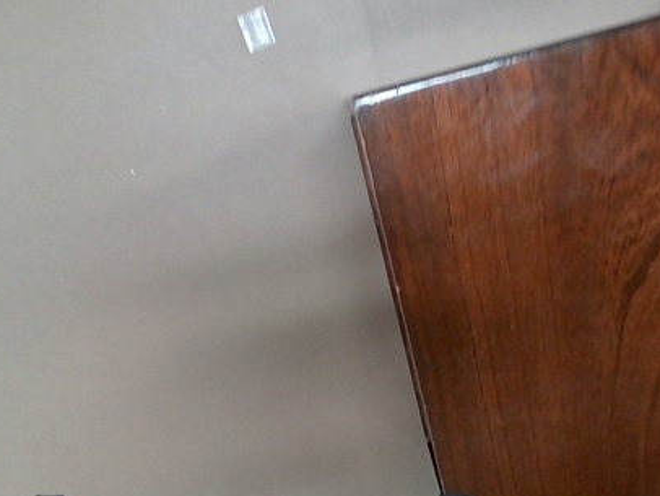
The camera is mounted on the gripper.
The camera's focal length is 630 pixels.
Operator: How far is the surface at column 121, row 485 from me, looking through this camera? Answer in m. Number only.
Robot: 0.639
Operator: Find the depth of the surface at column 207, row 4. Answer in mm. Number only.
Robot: 542
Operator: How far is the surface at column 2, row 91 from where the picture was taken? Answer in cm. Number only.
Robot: 55.4
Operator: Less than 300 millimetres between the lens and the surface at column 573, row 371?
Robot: no
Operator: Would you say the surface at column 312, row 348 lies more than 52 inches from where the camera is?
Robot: no
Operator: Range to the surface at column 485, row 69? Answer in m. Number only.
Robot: 0.352
